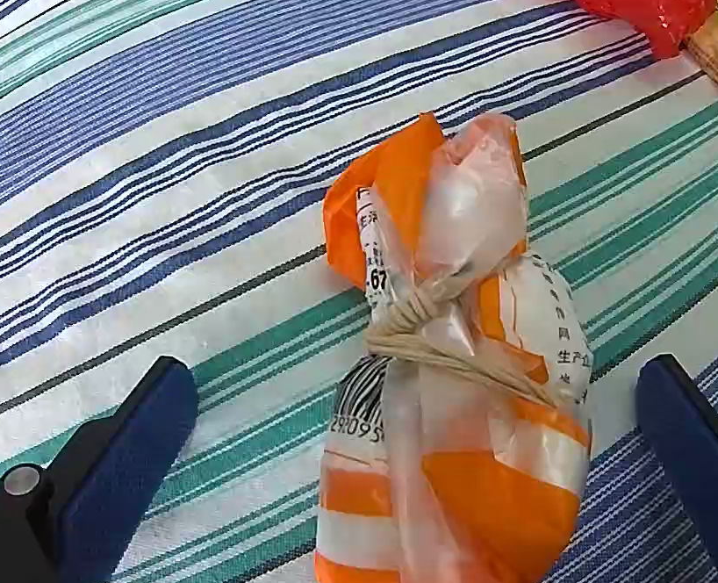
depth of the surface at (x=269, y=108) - 160 millimetres
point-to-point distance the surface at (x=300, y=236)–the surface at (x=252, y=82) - 66 millimetres
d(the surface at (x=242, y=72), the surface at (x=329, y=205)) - 86 millimetres
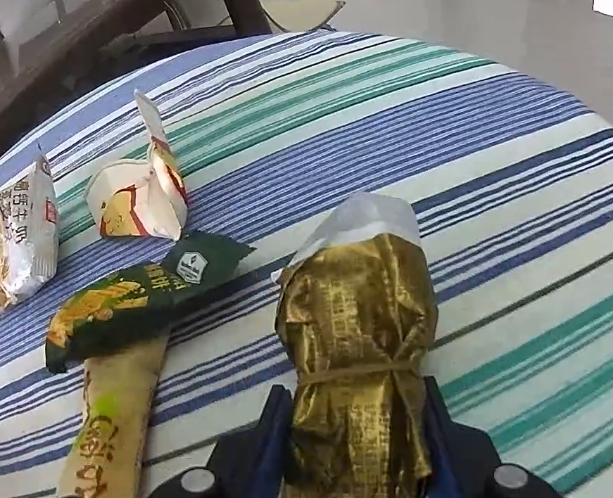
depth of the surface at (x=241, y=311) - 163 millimetres
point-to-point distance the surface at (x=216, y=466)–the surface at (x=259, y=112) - 207 millimetres
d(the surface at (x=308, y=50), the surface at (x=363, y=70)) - 59 millimetres
